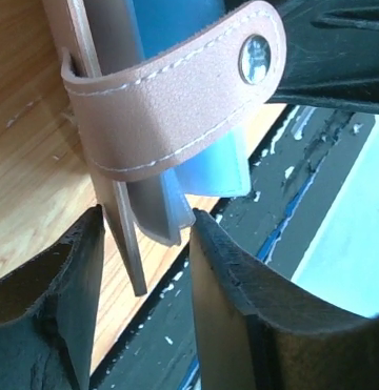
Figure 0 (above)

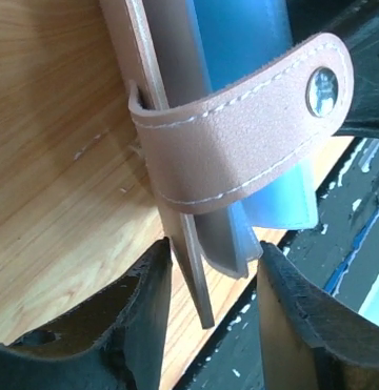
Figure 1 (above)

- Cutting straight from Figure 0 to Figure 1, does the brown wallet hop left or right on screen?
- right
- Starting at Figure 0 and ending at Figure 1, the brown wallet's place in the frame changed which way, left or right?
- right
